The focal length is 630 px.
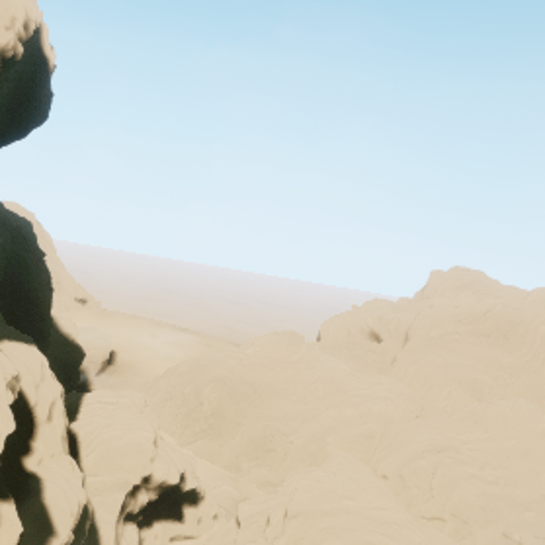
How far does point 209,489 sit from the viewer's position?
2832 inches

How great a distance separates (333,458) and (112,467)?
18359 mm

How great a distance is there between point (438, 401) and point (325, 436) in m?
15.7

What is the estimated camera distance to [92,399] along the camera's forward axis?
58608 mm

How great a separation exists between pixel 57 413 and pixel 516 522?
47.3m

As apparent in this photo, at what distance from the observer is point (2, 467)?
3780cm

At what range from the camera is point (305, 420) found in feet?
258

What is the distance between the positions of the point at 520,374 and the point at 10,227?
215 feet

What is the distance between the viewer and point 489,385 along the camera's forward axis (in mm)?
85072

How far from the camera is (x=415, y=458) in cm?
7207

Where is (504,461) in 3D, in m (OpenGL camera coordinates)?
(23.12, -18.96, -73.32)

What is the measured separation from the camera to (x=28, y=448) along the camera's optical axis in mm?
39837

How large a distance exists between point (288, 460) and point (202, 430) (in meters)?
11.3

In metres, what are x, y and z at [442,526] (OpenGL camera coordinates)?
(16.00, -24.74, -70.32)

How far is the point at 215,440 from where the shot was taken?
262 ft

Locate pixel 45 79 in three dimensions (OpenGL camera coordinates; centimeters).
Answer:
(-1611, 1374, -4090)

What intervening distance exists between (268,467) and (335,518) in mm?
31993

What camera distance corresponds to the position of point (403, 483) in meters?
72.2
